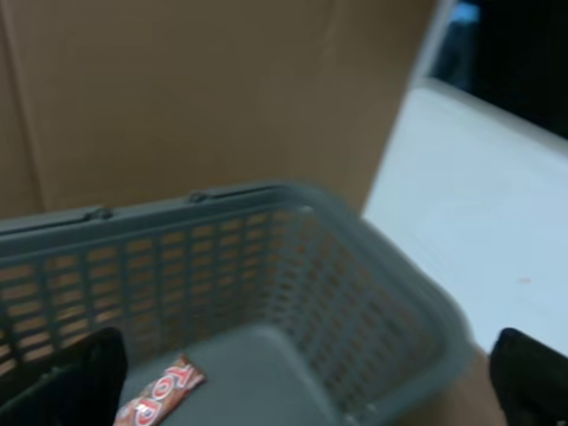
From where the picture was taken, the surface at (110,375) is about 9 centimeters away.
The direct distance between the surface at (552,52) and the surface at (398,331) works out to 48 centimeters.
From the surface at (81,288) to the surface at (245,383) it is 26 centimeters.
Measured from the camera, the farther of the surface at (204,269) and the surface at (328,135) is the surface at (328,135).
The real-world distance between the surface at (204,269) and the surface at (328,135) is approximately 32 centimeters.
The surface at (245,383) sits 53 centimeters from the camera.
